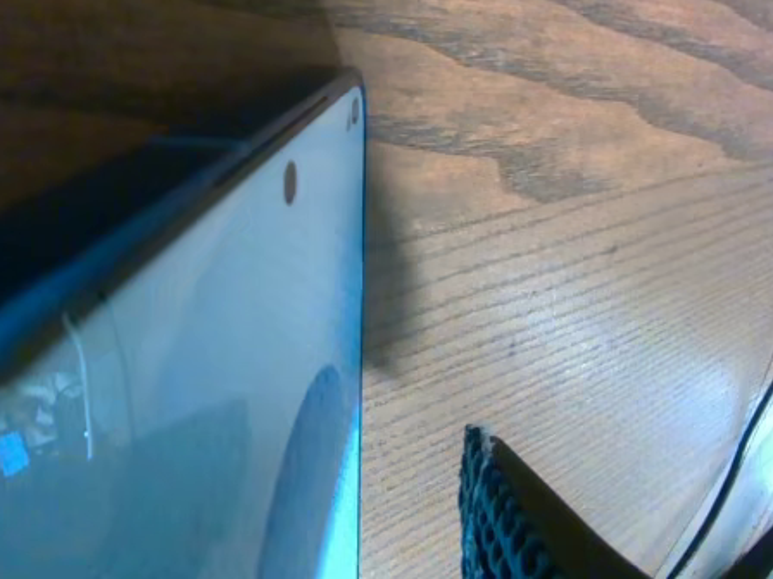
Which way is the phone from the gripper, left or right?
Left

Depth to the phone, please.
2.2 inches

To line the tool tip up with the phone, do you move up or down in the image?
Up

